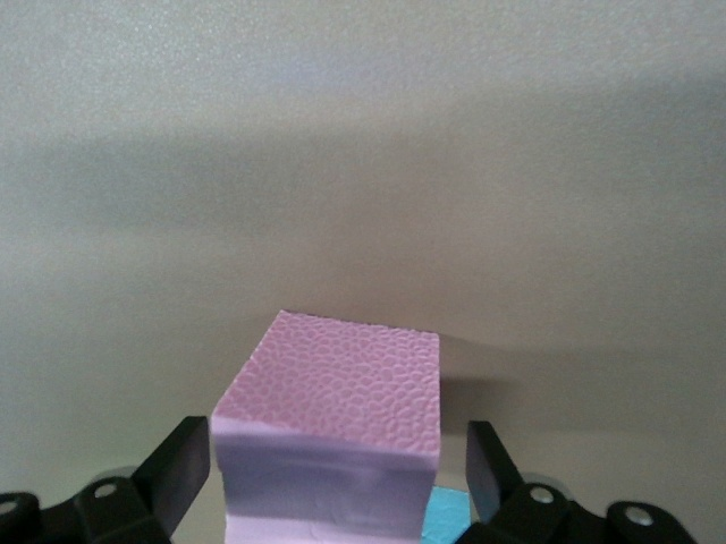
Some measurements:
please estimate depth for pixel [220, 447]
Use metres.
0.113 m
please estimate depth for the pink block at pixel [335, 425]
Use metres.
0.114 m
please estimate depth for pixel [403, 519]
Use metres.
0.117 m
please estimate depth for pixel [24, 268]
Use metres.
0.174 m
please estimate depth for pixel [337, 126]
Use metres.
0.134 m
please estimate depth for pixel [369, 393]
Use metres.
0.127 m
